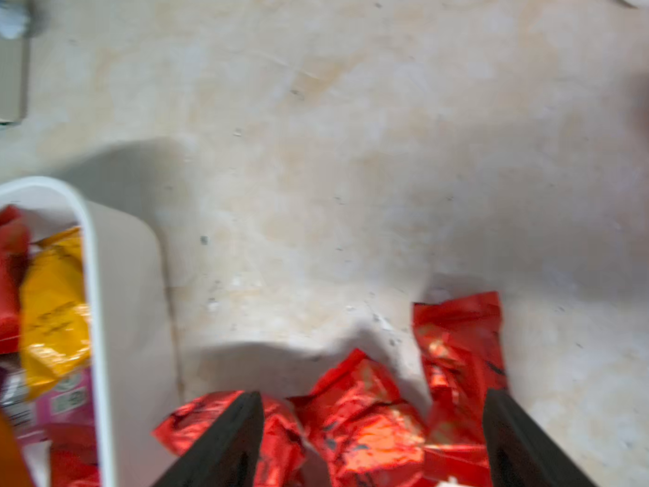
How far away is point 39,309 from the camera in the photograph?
0.646 ft

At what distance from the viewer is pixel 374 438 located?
174 millimetres

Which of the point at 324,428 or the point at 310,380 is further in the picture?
the point at 310,380

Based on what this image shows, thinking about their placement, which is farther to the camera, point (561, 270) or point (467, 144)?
point (467, 144)

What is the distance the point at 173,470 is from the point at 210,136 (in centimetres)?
22.5

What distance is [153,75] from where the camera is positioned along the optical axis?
0.890 feet

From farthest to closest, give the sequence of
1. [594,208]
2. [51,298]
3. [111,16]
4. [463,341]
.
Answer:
[111,16] > [51,298] > [594,208] > [463,341]

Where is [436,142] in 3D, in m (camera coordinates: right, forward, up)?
(0.078, 0.207, 0.065)

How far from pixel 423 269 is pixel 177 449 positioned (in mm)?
168

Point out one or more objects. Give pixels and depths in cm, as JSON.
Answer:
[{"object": "loose bags", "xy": [361, 427], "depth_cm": 17.5}, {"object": "box", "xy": [93, 248], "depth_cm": 18.0}]

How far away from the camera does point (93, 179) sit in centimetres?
27.2

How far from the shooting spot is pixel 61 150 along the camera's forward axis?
0.284 m

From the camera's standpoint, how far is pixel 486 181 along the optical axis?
195 millimetres

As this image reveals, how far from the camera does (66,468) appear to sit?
7.52 inches

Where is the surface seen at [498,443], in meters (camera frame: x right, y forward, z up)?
(0.048, 0.083, -0.051)

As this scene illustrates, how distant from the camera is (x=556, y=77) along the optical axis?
193 mm

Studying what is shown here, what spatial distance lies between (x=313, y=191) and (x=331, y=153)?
0.096 feet

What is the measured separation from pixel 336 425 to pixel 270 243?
0.379 feet
